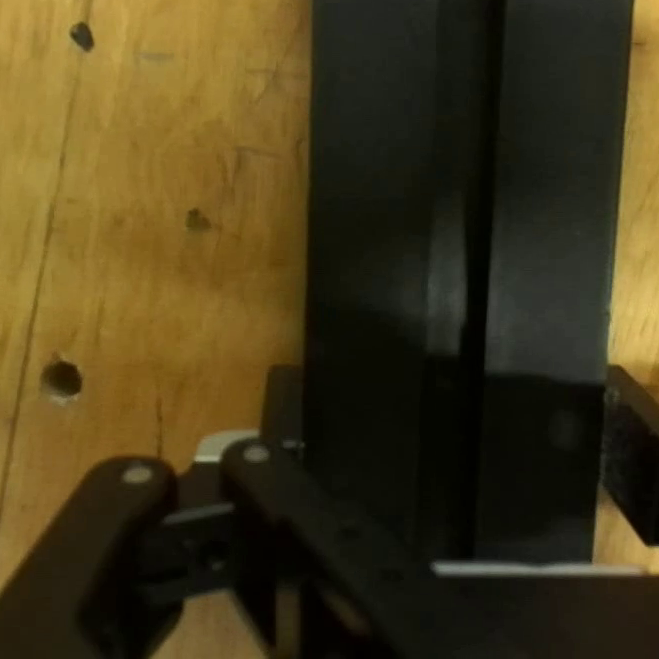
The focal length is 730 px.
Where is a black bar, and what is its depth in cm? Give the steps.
Pixel: (568, 0)
Opposite edges: (490, 251), (612, 259)
Size in pixels = sqrt((612 - 490)**2 + (259 - 251)**2) = 122 px
Real size ~ 2.5 cm
Depth = focal length * real size / size in pixels = 730 * 2.5 / 122 = 15.0 cm
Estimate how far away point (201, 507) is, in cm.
11.5
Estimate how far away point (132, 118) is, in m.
0.16
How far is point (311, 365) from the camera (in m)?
0.15
